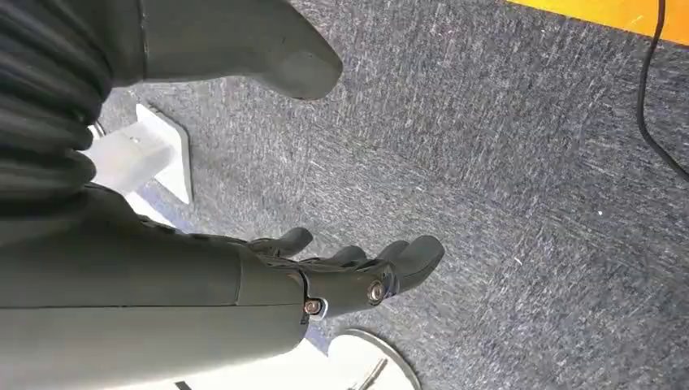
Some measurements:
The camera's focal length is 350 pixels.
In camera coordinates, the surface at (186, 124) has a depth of 1160 mm.
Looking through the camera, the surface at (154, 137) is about 1206 mm away.
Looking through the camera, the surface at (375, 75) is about 695 mm away.
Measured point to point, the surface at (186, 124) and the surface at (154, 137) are 144 mm apart.
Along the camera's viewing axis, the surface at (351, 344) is 1089 mm out.
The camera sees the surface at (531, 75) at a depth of 542 mm.
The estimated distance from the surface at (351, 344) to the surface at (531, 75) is 887 mm.
